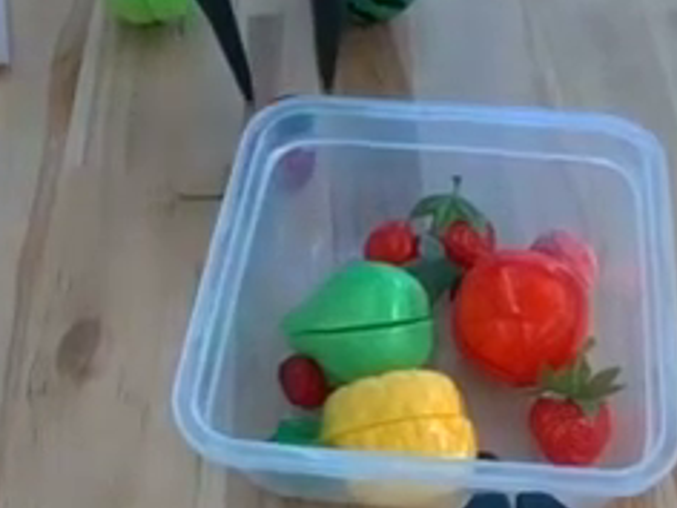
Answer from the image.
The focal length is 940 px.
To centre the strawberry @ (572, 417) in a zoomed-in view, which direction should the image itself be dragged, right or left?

left

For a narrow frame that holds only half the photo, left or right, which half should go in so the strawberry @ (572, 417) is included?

right

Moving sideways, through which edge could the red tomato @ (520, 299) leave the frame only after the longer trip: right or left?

left

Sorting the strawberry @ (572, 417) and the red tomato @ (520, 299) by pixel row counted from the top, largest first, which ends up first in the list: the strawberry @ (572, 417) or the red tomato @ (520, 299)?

the strawberry

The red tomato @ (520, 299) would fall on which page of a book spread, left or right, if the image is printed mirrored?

left

